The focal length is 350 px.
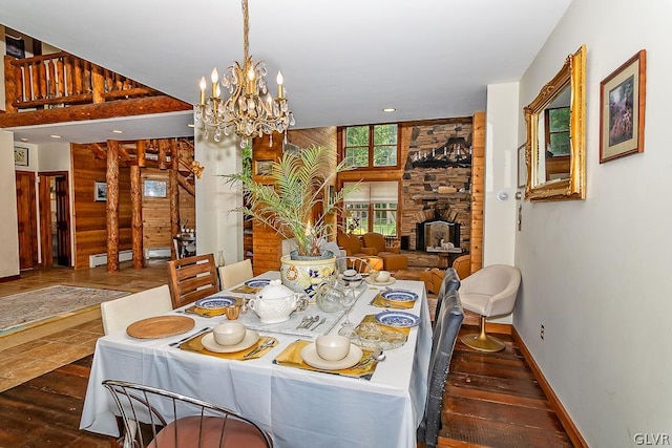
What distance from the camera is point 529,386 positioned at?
8.18 ft

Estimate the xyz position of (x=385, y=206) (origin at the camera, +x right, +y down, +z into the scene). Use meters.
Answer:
(1.44, -0.51, 10.09)

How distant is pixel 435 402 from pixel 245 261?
6.74ft

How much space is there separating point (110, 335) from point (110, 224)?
6.39m

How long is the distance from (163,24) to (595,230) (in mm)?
2826

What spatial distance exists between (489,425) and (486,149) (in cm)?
250

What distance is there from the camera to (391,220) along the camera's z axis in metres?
10.1

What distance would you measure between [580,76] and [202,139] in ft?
13.0

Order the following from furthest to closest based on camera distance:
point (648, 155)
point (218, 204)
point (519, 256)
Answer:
point (218, 204)
point (519, 256)
point (648, 155)

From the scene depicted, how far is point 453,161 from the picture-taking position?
30.9 ft

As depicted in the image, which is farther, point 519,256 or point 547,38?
point 519,256

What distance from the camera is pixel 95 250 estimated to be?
7.42 metres

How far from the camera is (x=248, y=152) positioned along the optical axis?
742cm

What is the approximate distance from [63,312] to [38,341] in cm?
85

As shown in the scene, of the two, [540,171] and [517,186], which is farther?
[517,186]

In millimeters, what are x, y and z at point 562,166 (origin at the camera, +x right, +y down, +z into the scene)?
(1376, -351, 2131)

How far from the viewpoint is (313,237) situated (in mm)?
2098

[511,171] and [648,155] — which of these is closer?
[648,155]

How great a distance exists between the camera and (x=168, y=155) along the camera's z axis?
7.61m

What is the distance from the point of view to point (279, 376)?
4.03 ft

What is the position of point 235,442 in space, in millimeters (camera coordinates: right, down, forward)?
(-350, 763, 1224)

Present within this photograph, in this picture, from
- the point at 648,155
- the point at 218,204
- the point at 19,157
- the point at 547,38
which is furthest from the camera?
the point at 19,157

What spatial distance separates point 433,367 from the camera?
4.55 ft
